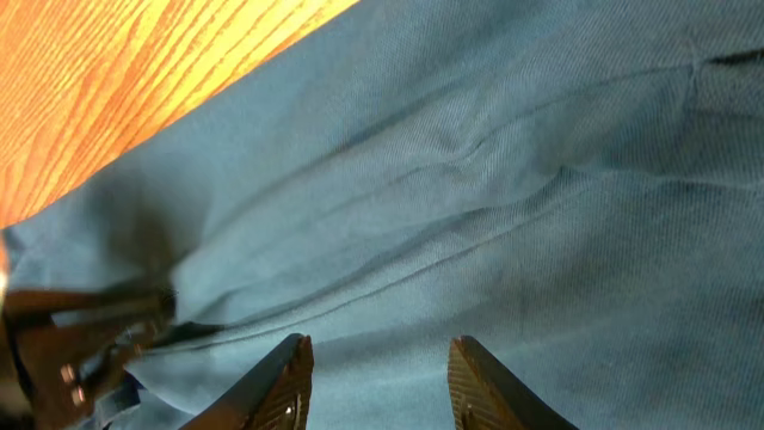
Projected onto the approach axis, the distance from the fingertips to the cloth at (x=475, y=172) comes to 6.9 cm.
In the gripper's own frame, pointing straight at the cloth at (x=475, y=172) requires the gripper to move up.
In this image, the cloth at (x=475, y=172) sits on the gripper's right.
